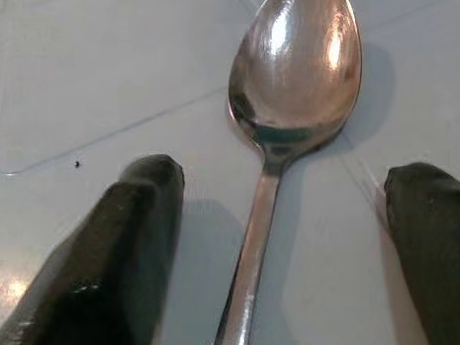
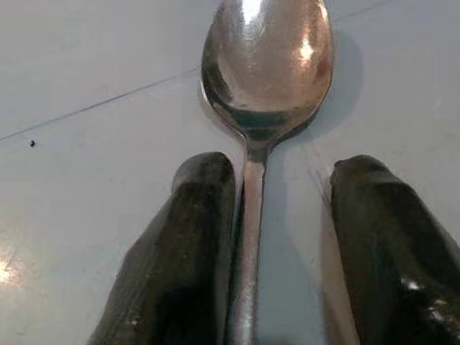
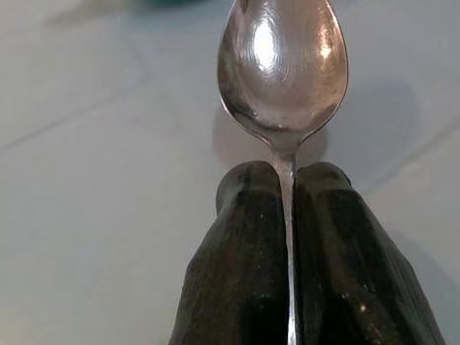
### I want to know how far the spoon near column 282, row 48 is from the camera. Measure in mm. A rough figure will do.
approximately 121 mm

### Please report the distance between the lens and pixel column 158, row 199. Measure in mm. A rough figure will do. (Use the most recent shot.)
approximately 128 mm

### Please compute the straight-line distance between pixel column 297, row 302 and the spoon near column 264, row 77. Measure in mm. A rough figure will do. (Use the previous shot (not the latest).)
approximately 67 mm

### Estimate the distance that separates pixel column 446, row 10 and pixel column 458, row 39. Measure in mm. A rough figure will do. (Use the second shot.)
approximately 17 mm

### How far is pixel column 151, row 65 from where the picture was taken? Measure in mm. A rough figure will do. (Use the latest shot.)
approximately 190 mm

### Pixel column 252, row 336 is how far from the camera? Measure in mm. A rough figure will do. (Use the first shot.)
approximately 84 mm

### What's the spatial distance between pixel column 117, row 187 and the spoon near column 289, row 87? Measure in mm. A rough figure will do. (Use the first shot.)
approximately 58 mm

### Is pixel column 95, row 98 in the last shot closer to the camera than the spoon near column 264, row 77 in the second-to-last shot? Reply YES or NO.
NO

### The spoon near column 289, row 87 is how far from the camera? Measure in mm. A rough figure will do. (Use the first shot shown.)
approximately 116 mm

